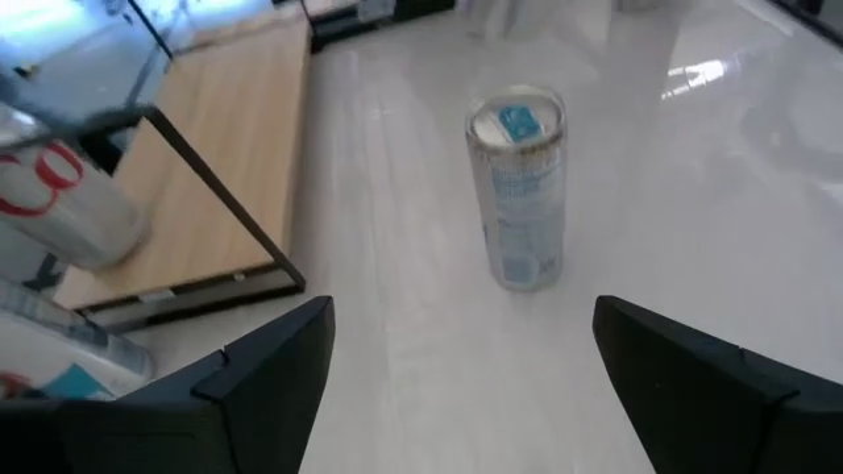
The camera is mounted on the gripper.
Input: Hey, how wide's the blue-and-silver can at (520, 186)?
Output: 0.048 meters
